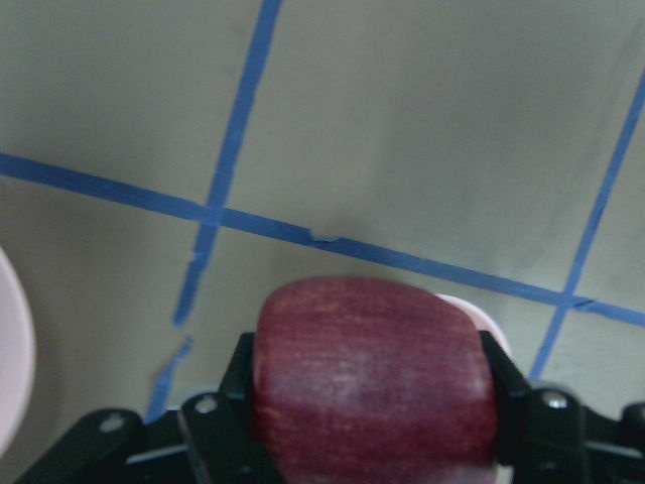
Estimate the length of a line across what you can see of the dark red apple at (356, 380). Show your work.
Actual size ≈ 6.3 cm
Edge pixels: (254, 380), (491, 380)
Size in pixels = 491 - 254 = 237 px
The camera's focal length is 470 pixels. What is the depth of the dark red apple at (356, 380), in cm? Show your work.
Depth = focal length * actual size / size in pixels = 470 * 6.3 / 237 = 12.5 cm
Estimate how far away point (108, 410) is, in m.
0.10
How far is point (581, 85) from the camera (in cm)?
29.1
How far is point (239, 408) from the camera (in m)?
0.12
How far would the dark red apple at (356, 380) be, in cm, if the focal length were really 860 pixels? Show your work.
Depth = focal length * actual size / size in pixels = 860 * 6.3 / 237 = 22.9 cm
